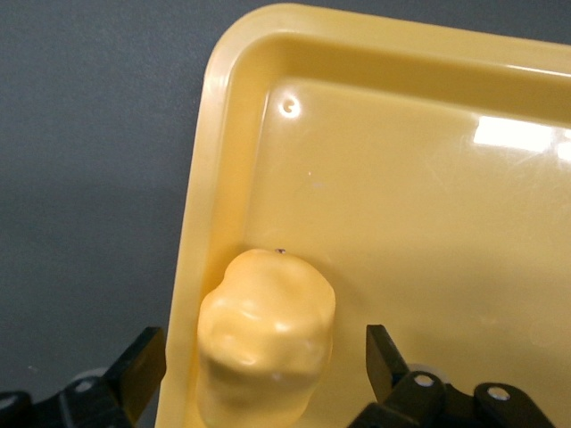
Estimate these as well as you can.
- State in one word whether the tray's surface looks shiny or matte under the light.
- Shiny
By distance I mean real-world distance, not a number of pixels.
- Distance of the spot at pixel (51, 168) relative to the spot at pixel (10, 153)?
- Roughly 0.027 m.
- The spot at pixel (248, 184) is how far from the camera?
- Roughly 0.188 m.
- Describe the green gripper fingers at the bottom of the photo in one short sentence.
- The gripper fingers are black, not green.
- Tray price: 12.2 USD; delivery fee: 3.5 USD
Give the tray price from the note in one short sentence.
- The tray price is 12.2 USD.
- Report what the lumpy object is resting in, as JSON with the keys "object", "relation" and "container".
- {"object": "lumpy yellow object", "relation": "in", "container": "yellow tray"}
